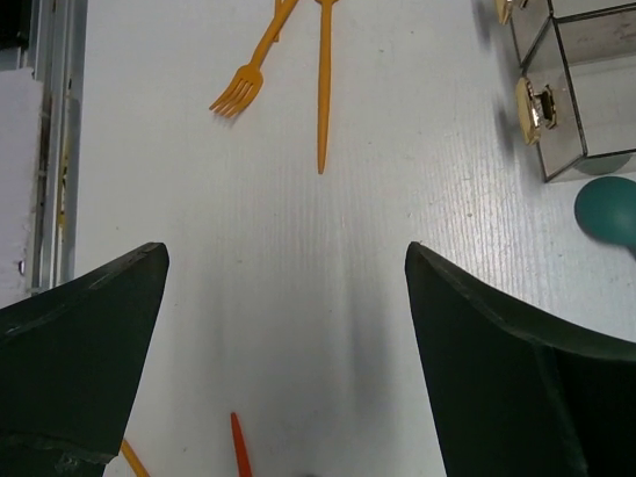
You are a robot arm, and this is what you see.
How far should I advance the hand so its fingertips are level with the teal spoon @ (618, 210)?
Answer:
87mm
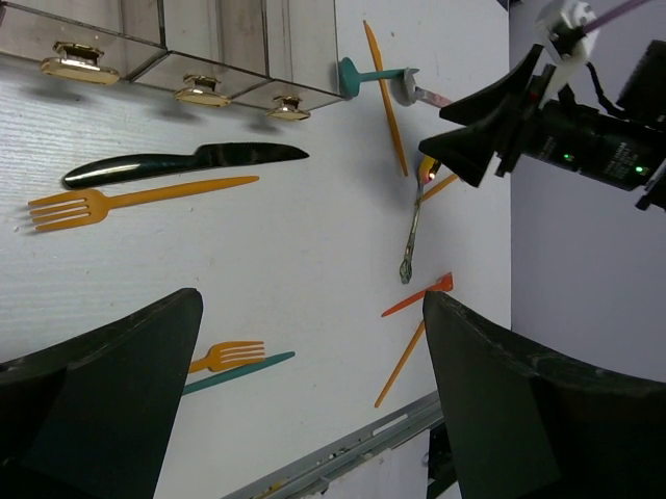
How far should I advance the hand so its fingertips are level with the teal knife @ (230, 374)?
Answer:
59mm
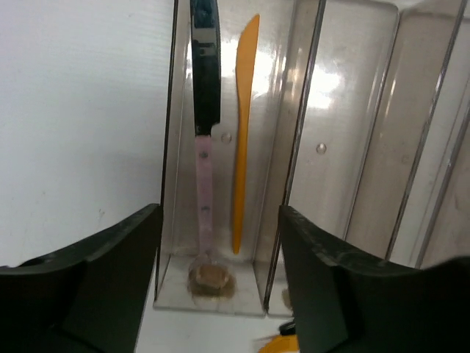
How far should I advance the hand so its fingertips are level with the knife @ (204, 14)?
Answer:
91mm
